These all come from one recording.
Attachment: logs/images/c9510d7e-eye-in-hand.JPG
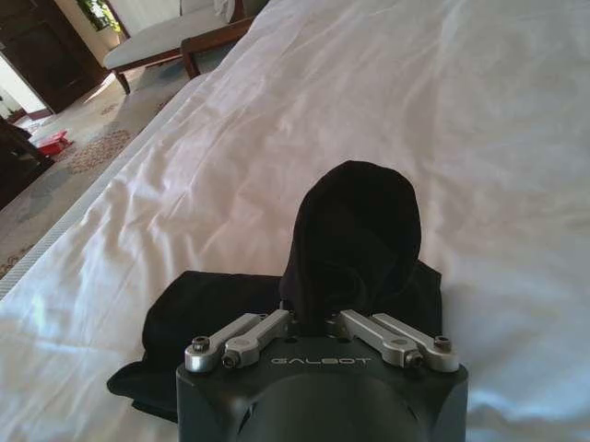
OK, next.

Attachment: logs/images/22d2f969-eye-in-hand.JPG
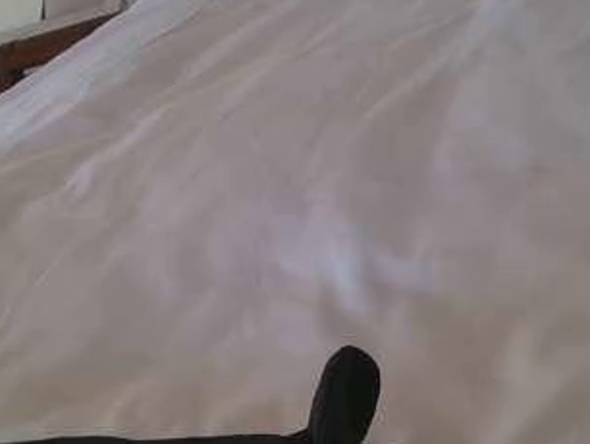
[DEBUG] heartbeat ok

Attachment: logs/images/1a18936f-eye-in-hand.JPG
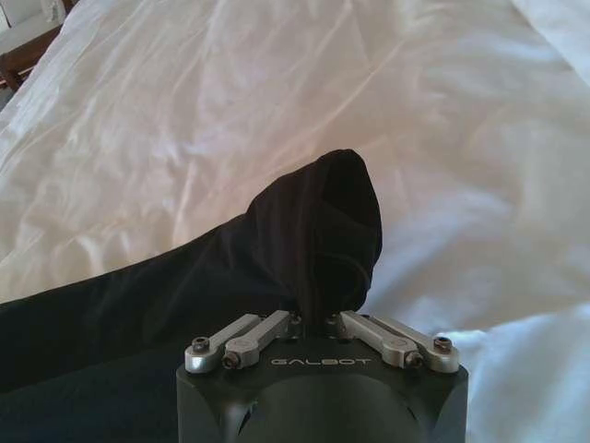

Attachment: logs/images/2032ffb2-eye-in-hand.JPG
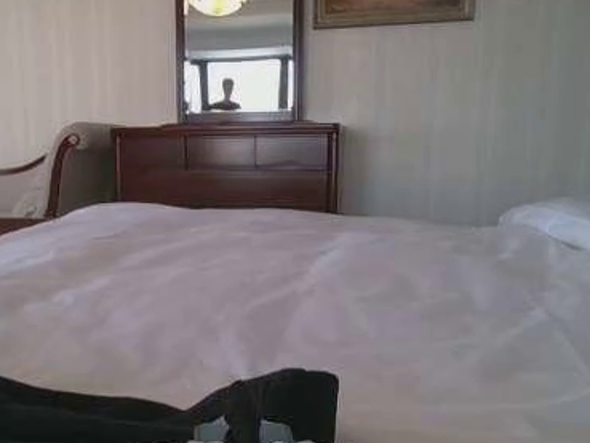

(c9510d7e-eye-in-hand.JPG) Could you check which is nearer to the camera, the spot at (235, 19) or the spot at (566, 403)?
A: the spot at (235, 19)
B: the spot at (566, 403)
B
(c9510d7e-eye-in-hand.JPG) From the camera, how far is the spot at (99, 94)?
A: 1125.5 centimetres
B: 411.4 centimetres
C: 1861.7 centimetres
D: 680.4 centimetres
B
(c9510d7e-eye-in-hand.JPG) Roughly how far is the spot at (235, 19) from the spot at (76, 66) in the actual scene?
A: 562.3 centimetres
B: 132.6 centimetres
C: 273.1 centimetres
C
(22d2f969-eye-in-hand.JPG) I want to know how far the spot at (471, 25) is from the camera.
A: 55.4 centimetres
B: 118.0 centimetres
A
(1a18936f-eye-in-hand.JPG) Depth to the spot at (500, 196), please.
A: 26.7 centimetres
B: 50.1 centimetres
A
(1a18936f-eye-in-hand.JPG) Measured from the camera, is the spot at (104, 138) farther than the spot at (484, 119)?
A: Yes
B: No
A
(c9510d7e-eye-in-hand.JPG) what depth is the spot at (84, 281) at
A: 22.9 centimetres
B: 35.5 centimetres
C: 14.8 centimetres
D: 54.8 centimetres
D
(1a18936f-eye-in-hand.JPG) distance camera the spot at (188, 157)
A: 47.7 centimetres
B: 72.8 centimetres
A
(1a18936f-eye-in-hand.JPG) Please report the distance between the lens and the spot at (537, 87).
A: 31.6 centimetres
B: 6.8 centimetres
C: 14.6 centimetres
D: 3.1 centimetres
A
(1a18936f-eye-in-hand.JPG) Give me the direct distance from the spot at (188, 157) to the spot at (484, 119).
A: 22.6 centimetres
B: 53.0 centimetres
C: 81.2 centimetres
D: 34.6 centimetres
D
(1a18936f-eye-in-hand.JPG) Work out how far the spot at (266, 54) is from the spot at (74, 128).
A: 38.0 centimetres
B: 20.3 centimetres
A
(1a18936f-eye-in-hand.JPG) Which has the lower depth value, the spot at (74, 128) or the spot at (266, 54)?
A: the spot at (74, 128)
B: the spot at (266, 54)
B
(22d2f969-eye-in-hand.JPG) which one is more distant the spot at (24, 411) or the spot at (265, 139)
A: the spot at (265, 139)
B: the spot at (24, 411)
A
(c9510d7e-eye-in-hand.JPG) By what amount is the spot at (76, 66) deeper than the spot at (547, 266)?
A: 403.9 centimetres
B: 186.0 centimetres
A
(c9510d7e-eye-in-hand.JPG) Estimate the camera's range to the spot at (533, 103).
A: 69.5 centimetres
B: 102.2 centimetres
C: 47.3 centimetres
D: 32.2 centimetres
C
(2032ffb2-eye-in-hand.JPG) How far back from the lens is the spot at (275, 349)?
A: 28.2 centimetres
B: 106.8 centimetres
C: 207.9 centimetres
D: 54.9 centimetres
D
